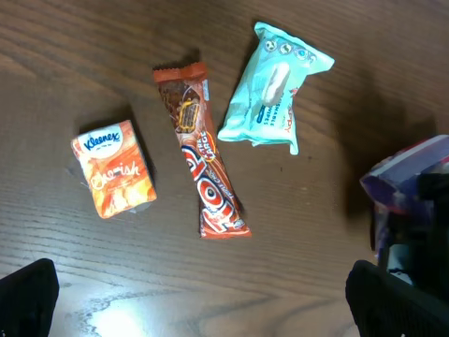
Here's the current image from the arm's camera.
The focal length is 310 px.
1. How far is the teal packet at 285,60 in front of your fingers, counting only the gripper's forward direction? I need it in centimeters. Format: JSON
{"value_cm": 22.8}
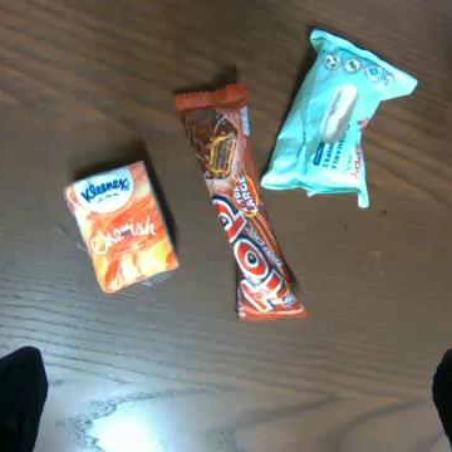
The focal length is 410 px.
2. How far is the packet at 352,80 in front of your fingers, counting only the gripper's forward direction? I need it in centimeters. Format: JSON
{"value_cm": 22.8}
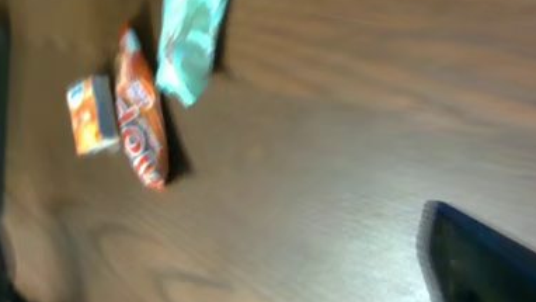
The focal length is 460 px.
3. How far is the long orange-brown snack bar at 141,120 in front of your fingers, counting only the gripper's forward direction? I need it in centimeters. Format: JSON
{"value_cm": 31.2}
